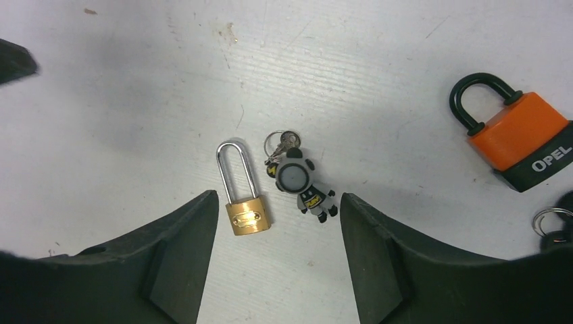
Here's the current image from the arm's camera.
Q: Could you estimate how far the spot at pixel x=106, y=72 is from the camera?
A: About 24.7 cm from the camera.
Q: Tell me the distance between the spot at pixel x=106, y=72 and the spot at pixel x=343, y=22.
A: About 19.8 cm.
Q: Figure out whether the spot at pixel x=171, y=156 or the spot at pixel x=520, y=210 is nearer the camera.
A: Should be the spot at pixel x=520, y=210.
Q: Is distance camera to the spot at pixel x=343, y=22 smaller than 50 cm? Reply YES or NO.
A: YES.
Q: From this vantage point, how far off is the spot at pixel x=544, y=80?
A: It's 17.6 cm away.
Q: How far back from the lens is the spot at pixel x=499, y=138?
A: 17.0 cm from the camera.
